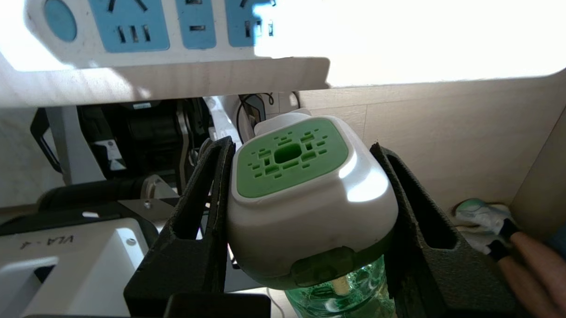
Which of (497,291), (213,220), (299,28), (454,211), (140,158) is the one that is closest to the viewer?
(497,291)

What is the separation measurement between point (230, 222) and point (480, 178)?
1524mm

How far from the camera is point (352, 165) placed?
0.081m

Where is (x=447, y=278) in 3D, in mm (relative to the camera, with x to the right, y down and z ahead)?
(36, 26, 65)

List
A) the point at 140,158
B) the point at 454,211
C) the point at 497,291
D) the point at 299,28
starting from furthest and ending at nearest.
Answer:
1. the point at 454,211
2. the point at 140,158
3. the point at 299,28
4. the point at 497,291

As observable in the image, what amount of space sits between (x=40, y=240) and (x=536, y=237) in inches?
68.94

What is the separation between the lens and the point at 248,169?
93 millimetres

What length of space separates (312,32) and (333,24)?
1.6 centimetres

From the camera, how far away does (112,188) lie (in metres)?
0.467

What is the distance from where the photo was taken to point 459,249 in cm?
7.1

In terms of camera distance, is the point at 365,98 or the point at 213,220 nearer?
the point at 213,220

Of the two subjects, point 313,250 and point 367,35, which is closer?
point 313,250

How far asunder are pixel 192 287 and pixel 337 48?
184 millimetres

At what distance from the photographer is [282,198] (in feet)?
0.261

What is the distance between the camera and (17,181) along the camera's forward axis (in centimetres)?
107.0

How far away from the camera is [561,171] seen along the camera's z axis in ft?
4.040

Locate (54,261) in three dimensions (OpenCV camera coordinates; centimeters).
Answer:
(-26.2, 11.7, 33.4)

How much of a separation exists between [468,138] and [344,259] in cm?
132.9

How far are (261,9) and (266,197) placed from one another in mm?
130

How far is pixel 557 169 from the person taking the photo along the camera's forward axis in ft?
4.077

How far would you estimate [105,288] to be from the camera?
1.082 ft

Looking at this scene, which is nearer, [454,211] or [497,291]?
[497,291]

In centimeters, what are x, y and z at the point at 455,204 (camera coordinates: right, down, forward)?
(80.7, 21.4, 140.2)
